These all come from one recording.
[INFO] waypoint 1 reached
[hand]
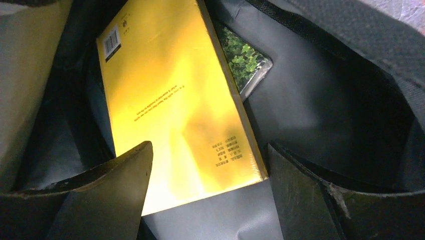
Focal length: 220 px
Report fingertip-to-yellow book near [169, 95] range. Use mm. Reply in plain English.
Straight-line range from the fingertips to the yellow book near [169, 95]: 47 millimeters.
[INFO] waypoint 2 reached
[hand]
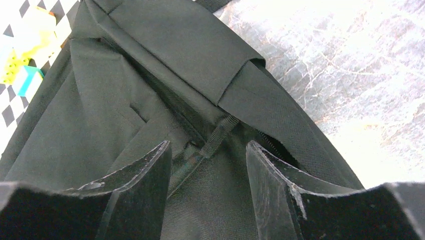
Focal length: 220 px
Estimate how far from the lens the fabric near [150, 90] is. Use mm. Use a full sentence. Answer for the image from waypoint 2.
The distance from the camera to the fabric near [150, 90] is 201 millimeters.
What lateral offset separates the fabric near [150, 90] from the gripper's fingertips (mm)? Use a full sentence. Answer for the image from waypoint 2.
Centering the tool tip on the fabric near [150, 90] calls for a sideways translation of 55 millimeters left.
